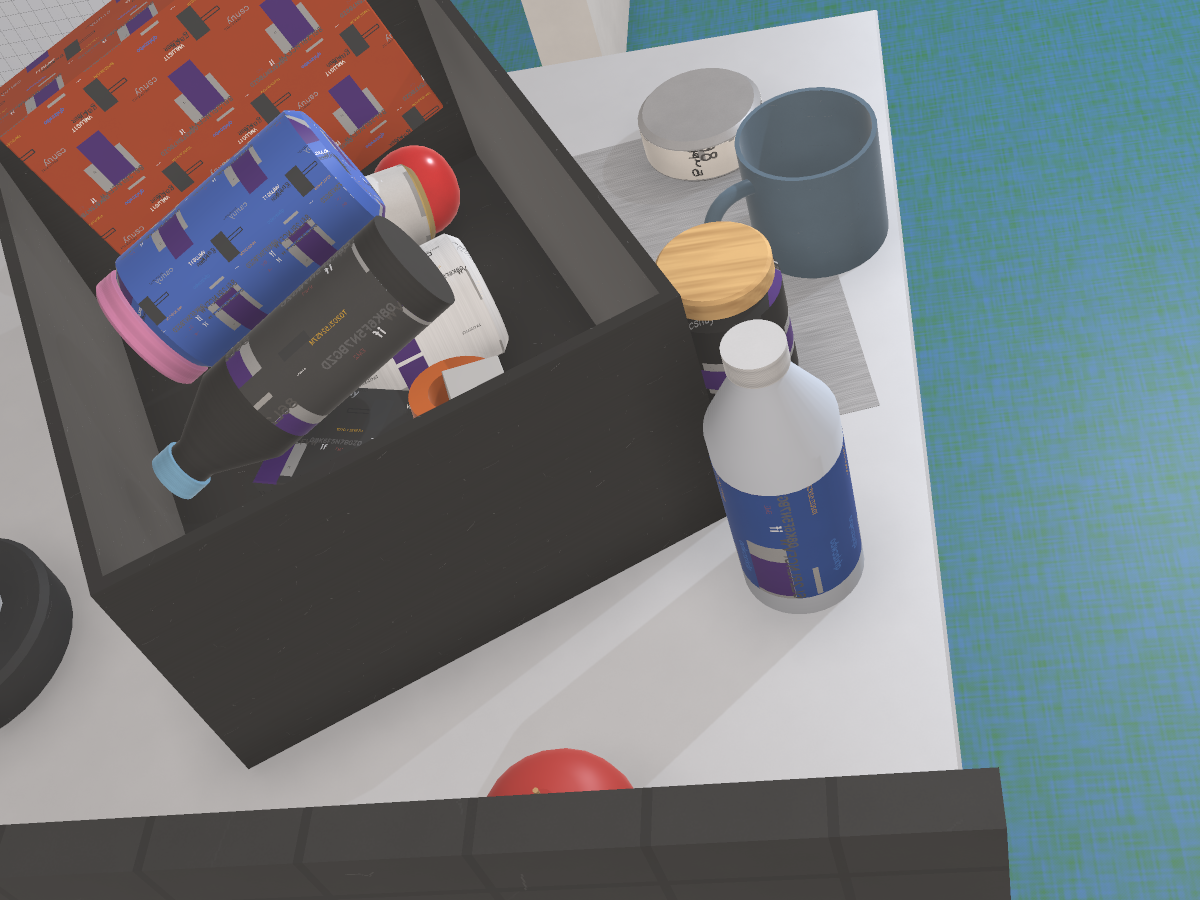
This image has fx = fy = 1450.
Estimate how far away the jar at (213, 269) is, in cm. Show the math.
True span ~ 15.6 cm
Edge pixels: (128, 344), (345, 154)
Span in the image = sqrt((345 - 128)**2 + (344 - 154)**2) = 288 px
Distance from the camera = focal length * true span / span in the image = 1450 * 15.6 / 288 = 78.5 cm
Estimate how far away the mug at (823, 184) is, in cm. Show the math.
True span ~ 9.8 cm
Edge pixels: (736, 153), (886, 208)
Span in the image = sqrt((886 - 736)**2 + (208 - 153)**2) = 160 px
Distance from the camera = focal length * true span / span in the image = 1450 * 9.8 / 160 = 88.8 cm
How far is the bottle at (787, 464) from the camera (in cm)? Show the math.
True span ~ 6.2 cm
Edge pixels: (718, 484), (845, 448)
Span in the image = sqrt((845 - 718)**2 + (484 - 448)**2) = 132 px
Distance from the camera = focal length * true span / span in the image = 1450 * 6.2 / 132 = 68.1 cm
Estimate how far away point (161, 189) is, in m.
0.87
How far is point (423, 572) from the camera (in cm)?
73.0
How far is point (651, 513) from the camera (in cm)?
77.6
